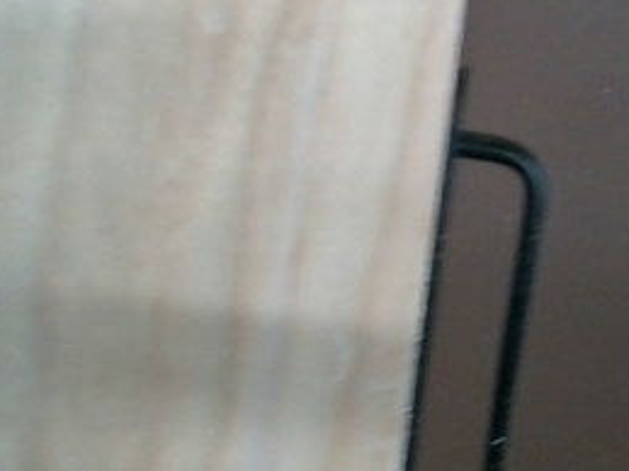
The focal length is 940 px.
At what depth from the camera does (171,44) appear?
0.24 meters

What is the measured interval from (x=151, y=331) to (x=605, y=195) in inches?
10.40

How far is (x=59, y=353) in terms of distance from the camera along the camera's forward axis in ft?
0.90

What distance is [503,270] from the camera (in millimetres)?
469

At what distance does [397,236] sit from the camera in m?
0.25

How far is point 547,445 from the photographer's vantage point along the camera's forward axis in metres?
0.49

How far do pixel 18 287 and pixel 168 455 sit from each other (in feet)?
0.20

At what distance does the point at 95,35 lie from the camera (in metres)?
0.25

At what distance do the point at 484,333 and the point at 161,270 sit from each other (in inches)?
10.07

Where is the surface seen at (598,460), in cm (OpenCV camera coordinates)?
(15.1, 12.1, 48.7)

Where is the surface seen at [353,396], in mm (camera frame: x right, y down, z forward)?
(12, 44, 263)

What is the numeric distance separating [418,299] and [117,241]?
80 mm

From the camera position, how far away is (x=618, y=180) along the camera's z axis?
0.45 meters

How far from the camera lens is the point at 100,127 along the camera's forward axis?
0.25 metres

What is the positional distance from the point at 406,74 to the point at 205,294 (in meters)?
0.08

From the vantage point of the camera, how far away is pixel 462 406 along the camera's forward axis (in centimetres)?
49.3

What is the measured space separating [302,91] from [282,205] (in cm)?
3.0

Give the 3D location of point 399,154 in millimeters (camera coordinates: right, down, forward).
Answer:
(22, -21, 242)
